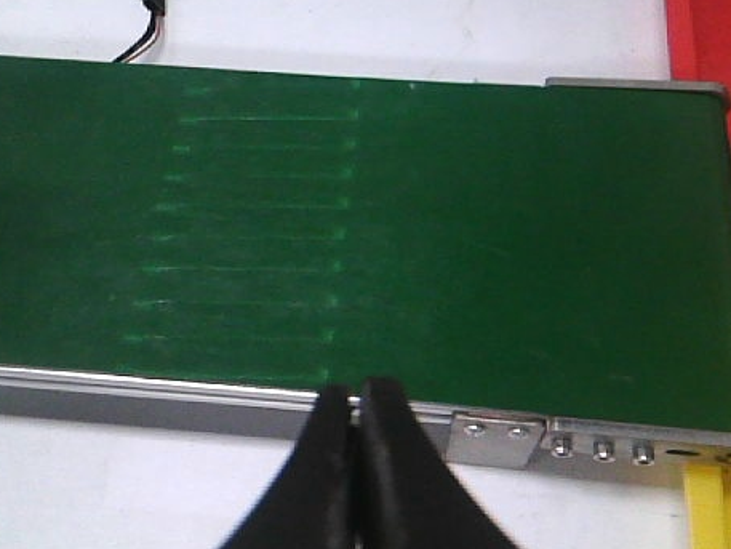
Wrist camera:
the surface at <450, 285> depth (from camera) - 31 centimeters
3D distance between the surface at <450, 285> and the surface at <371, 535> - 22 centimeters
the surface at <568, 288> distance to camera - 31 centimeters
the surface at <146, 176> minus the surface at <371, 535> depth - 25 centimeters
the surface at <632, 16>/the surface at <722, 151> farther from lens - the surface at <632, 16>
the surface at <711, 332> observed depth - 30 centimeters
